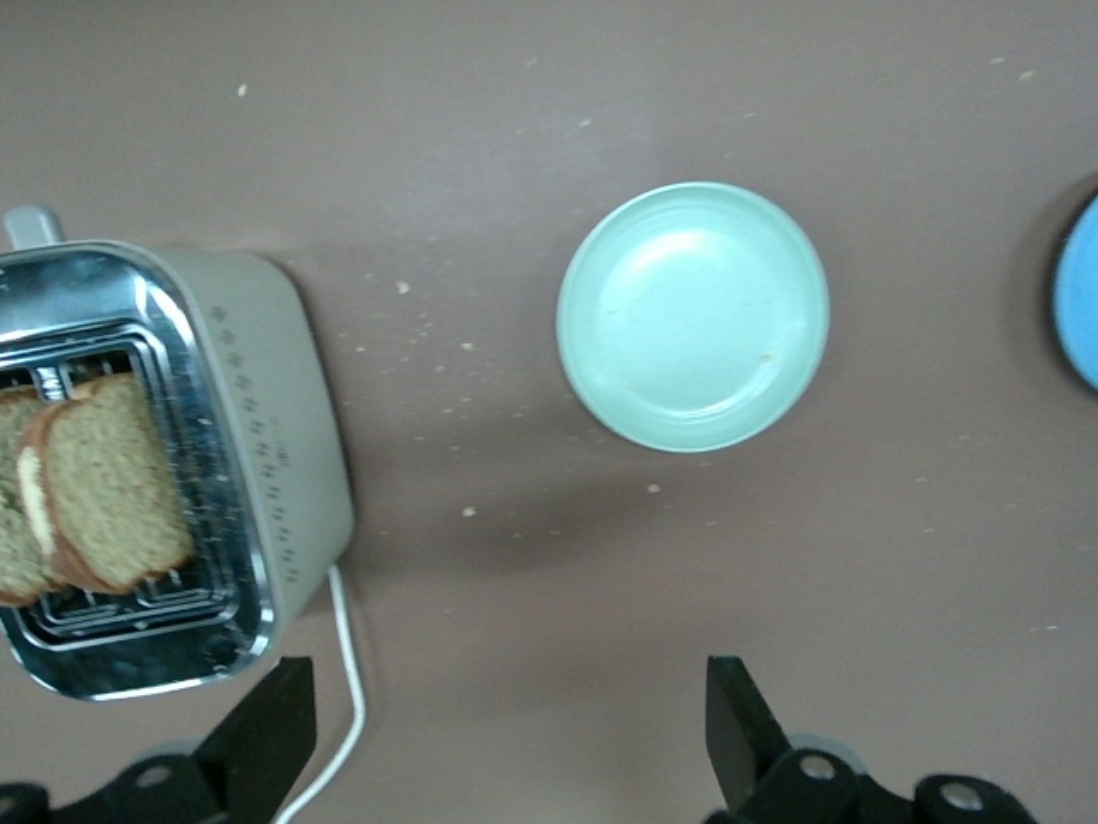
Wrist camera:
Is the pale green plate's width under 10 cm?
No.
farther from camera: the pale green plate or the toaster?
pale green plate
